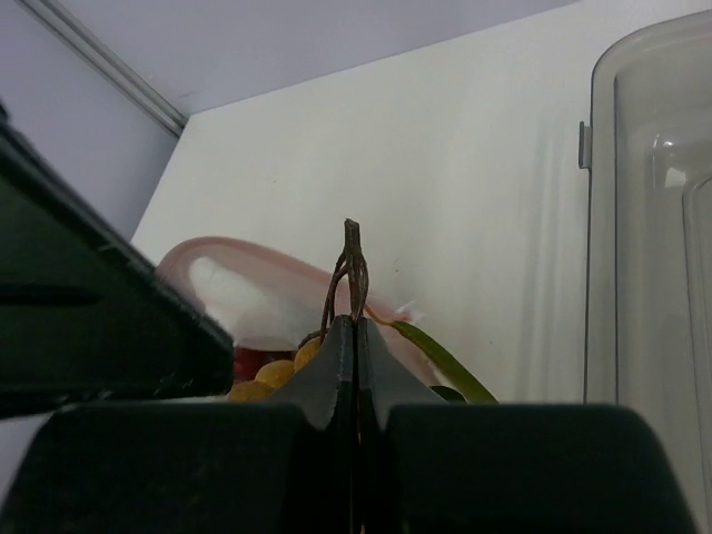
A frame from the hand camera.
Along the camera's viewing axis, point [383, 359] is 0.10 meters out.
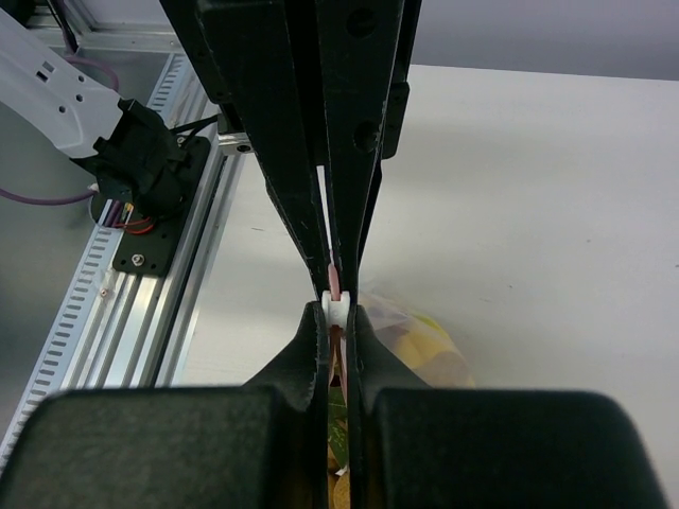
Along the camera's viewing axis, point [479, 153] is 0.52 meters out.
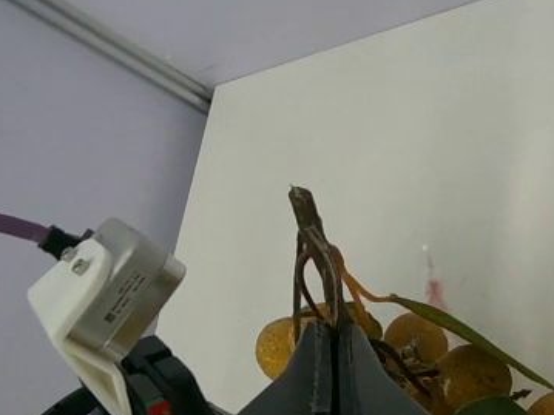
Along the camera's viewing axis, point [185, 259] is 0.85 meters out.
